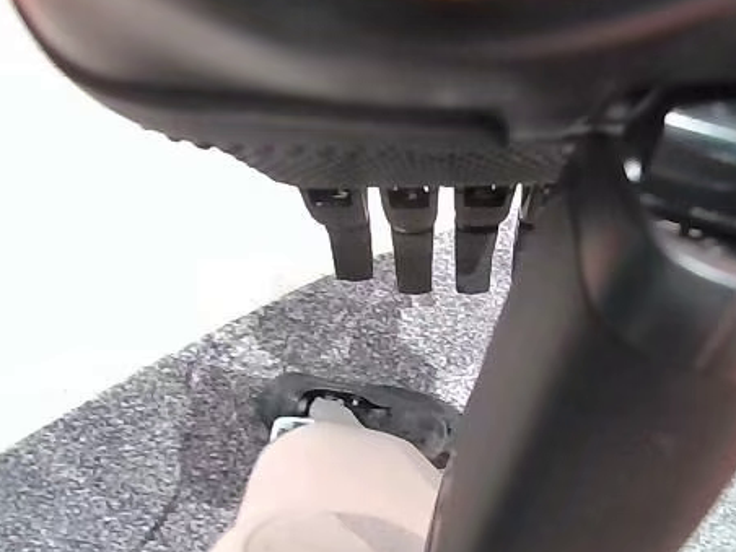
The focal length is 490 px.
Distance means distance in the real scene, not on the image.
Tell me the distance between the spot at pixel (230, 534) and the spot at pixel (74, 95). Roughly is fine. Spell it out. Forty-nine centimetres
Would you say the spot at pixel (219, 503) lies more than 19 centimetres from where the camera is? Yes
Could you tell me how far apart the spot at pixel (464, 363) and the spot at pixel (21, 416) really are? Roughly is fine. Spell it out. Thirty-nine centimetres
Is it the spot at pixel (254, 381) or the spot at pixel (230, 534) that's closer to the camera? The spot at pixel (230, 534)
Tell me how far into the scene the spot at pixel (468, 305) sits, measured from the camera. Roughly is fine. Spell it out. Forty-nine centimetres
